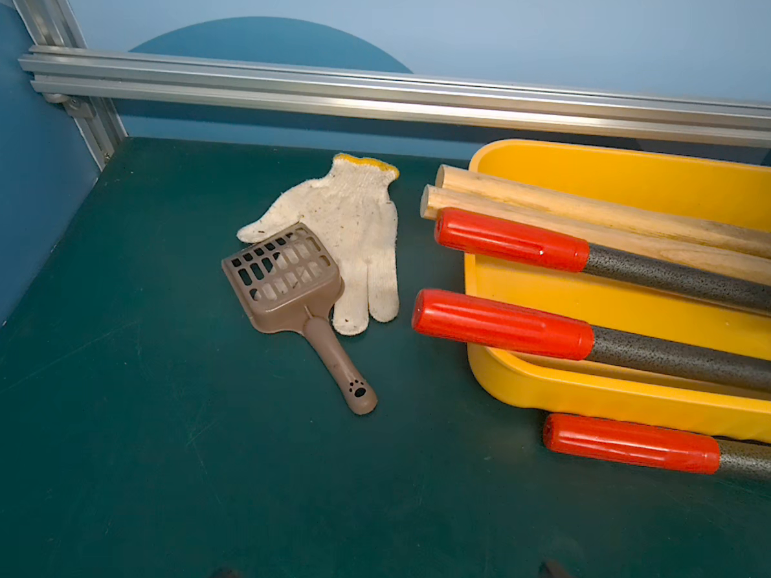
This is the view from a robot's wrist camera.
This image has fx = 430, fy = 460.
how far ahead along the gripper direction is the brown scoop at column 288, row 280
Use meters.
Looks like 0.273 meters.
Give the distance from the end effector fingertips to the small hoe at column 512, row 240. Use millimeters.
approx 243 millimeters
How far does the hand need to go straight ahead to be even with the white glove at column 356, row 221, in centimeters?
35.5 centimeters ahead.
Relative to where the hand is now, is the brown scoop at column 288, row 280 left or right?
Left, no doubt.
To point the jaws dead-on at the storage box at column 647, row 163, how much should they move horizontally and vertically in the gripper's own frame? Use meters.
The gripper should go 0.241 meters right and 0.034 meters up.
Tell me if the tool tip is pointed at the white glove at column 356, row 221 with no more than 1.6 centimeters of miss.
No.
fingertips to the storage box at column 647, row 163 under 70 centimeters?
Yes.
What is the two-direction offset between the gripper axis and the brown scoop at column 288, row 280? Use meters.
You'd move 0.079 meters left and 0.042 meters down.
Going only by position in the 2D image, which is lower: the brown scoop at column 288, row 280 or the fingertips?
The fingertips are lower in the 2D image.
